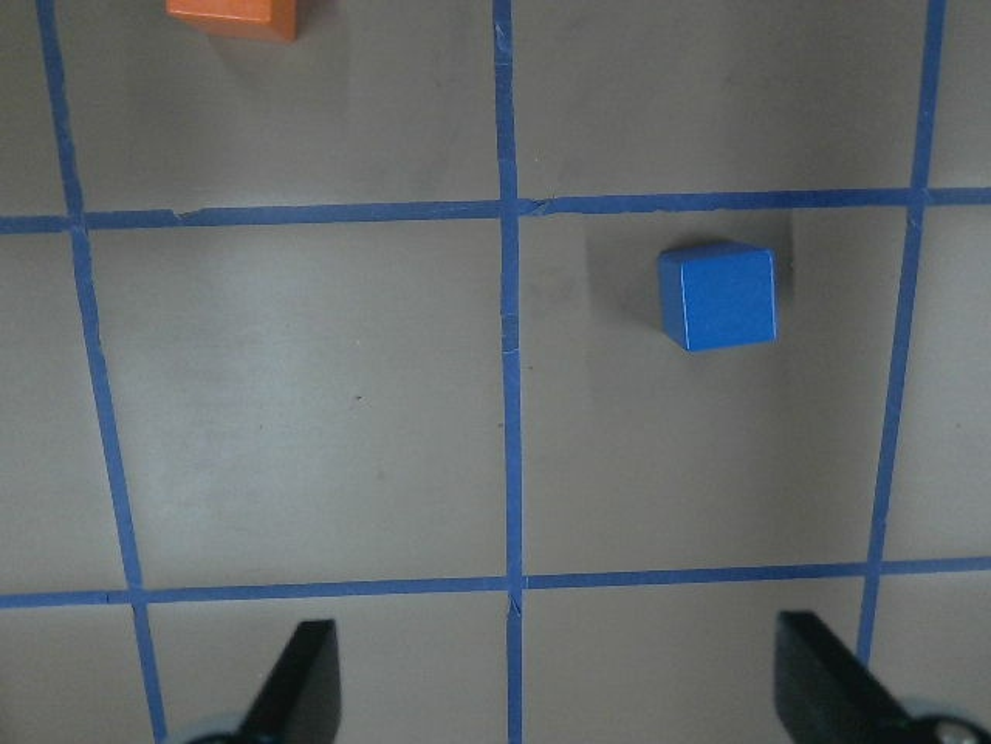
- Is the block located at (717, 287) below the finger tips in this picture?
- No.
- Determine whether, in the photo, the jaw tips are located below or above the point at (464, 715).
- The jaw tips appear above the point at (464, 715) in the photo.
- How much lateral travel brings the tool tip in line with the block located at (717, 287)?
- Close to 10.2 cm to the right.
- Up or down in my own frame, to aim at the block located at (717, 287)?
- Up, as the camera sees it.
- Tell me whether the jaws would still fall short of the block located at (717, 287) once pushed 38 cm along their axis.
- No
